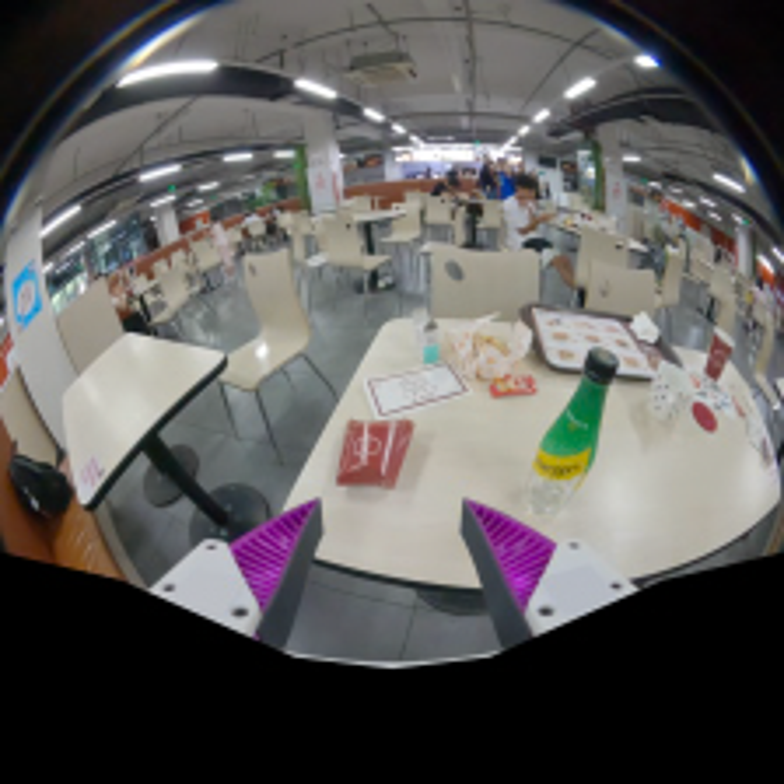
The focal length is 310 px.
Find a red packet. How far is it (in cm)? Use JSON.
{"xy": [376, 449], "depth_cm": 38.2}
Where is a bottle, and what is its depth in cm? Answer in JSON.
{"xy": [575, 421], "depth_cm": 24.3}
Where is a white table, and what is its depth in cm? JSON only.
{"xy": [491, 491], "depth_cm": 35.0}
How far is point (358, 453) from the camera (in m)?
0.38
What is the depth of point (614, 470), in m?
0.33
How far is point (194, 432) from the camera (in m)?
1.59
